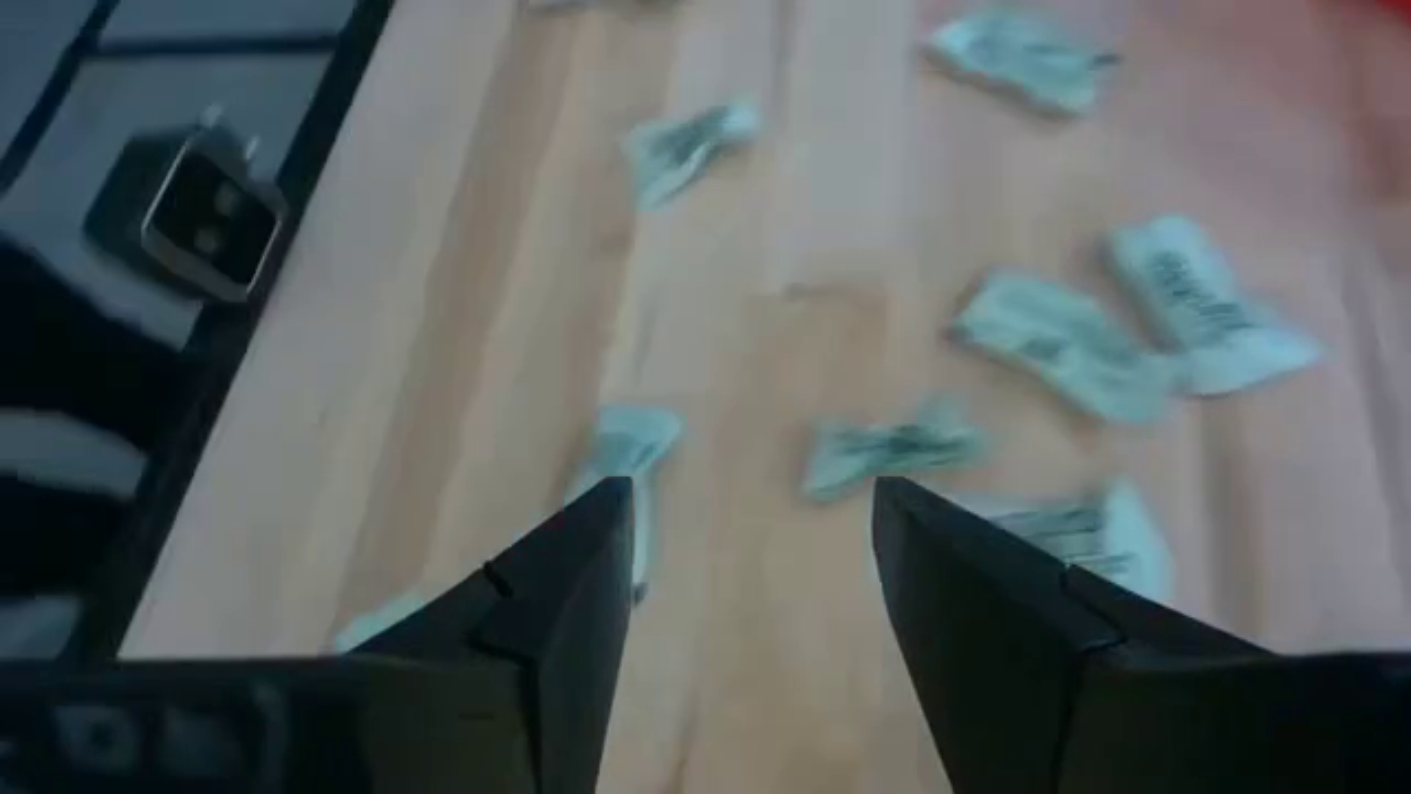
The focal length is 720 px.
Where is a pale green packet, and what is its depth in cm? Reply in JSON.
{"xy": [1242, 349], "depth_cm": 20.3}
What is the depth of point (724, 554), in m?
0.208
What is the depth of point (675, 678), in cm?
19.7
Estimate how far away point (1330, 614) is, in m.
0.178
